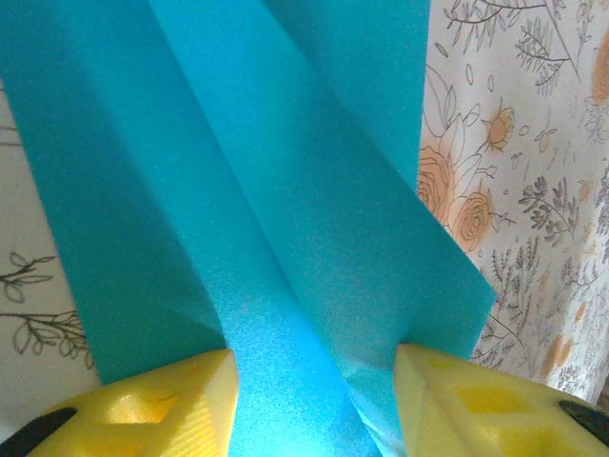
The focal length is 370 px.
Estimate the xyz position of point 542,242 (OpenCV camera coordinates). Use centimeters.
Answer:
(13.7, 0.8, 21.4)

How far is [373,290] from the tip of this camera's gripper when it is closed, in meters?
0.024

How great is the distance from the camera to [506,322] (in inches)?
8.33

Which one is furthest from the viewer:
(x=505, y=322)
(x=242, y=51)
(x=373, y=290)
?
(x=505, y=322)

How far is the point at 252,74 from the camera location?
7.5cm

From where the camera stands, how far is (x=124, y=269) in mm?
71

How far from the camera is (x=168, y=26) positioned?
65 millimetres

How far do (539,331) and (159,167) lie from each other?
28.1 cm

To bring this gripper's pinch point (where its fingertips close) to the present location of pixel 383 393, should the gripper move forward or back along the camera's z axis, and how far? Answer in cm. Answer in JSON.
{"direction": "forward", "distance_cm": 1.8}

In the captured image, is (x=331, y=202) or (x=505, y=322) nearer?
(x=331, y=202)

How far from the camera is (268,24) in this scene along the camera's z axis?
7.4 cm

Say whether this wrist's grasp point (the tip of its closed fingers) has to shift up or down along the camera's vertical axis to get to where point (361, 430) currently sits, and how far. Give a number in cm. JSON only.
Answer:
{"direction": "down", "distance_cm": 3.6}

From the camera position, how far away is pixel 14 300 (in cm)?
6.2

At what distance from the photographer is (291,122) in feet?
0.269

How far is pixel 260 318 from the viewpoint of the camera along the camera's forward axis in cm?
9.2

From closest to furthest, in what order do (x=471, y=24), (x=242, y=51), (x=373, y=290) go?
(x=242, y=51), (x=373, y=290), (x=471, y=24)

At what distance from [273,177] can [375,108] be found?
36mm

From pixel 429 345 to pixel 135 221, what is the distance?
0.082 meters

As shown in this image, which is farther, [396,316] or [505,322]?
[505,322]

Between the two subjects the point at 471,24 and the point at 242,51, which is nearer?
the point at 242,51

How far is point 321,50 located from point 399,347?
0.071 metres

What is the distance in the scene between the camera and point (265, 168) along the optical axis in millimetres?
82

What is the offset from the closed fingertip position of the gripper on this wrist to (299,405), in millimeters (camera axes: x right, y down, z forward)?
(-4, 18, 15)

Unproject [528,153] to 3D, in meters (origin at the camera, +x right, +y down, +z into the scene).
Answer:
(0.102, -0.035, 0.171)

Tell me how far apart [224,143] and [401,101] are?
55 mm

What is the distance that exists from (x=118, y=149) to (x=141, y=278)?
2.5 centimetres

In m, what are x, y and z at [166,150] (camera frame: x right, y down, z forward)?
(-0.027, -0.015, 0.070)
